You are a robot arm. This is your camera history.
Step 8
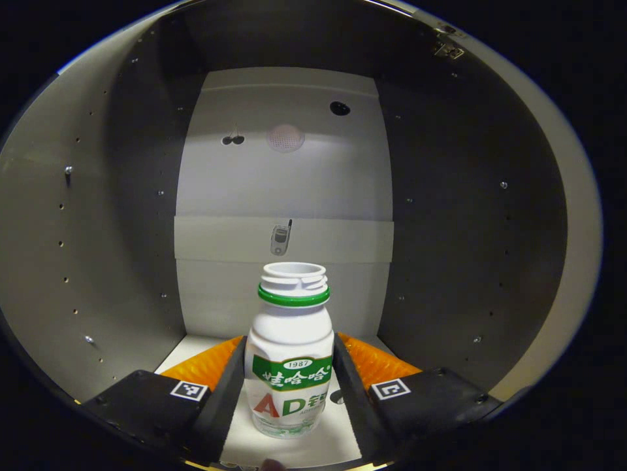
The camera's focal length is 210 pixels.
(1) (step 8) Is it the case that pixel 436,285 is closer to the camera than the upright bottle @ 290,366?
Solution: no
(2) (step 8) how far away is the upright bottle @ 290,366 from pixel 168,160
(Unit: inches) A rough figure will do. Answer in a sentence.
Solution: I'd say 13 in.
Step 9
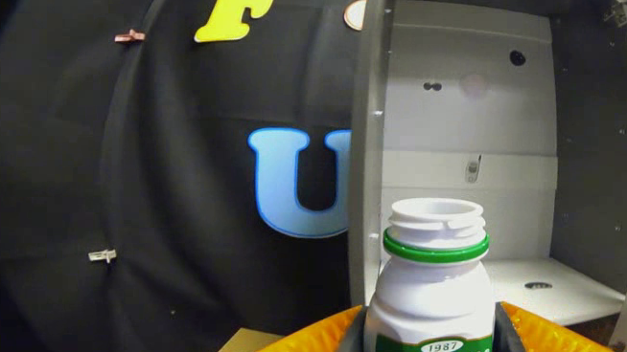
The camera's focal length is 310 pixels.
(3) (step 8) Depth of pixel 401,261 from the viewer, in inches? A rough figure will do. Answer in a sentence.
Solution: It's 12 in away.
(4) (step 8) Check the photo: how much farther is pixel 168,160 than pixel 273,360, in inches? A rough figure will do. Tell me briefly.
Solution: Approximately 6 in.
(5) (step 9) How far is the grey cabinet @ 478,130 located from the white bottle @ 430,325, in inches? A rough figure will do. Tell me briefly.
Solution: roughly 21 in
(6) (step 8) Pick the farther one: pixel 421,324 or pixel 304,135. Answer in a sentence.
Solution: Pixel 304,135 is the more distant one.
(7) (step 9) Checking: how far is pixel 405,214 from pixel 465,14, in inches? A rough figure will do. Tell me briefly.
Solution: Roughly 26 in.
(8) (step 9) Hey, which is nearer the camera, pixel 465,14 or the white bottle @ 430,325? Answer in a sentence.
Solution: The white bottle @ 430,325 is nearer the lens.
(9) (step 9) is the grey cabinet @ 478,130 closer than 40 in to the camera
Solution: yes
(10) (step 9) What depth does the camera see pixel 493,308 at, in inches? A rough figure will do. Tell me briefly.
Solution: Close to 4 in.
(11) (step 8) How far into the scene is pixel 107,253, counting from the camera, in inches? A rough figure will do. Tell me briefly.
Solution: Somewhere near 5 in.
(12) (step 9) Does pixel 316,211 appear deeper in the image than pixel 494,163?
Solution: yes
